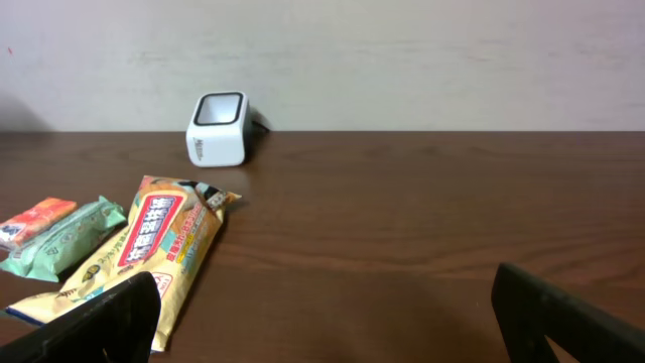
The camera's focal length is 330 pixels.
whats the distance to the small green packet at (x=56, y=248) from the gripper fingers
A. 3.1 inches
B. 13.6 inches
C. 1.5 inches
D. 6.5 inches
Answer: B.
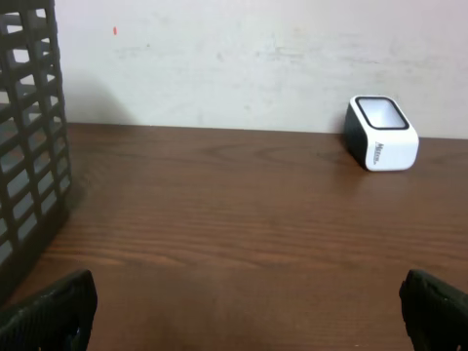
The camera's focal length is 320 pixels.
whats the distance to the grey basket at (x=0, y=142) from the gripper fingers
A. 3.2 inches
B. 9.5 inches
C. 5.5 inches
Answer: B.
